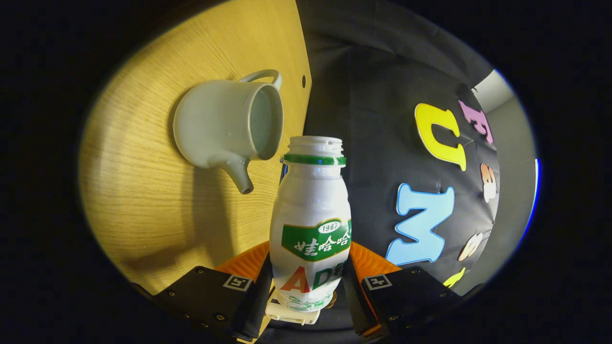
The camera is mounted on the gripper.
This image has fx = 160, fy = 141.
the spot at (427, 112) depth = 412mm
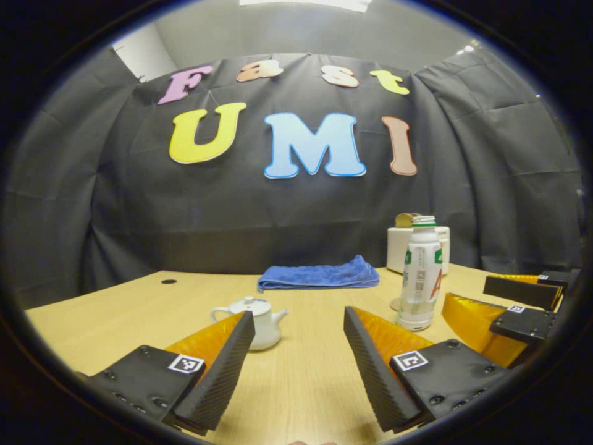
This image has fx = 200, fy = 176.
the spot at (394, 236) depth = 617mm
